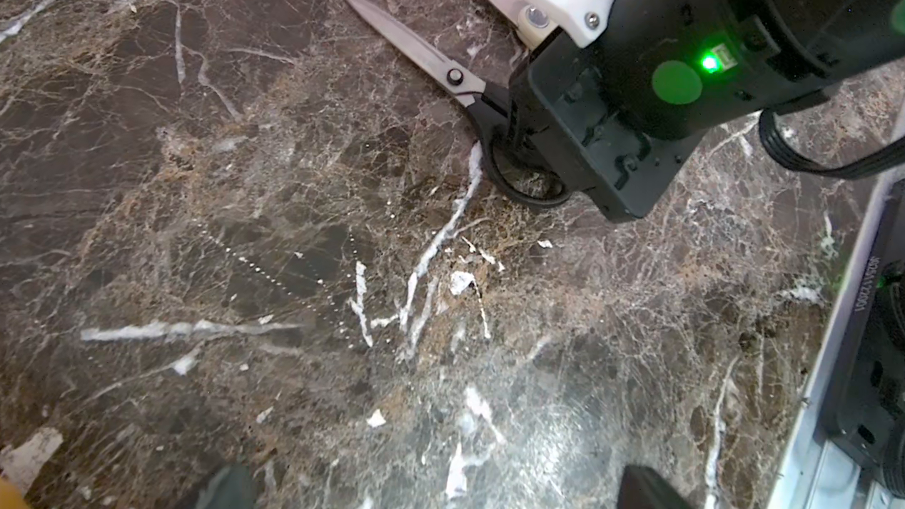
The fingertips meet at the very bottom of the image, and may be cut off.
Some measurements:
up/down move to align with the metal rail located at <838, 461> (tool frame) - 134 mm down
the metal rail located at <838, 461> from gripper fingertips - 275 mm
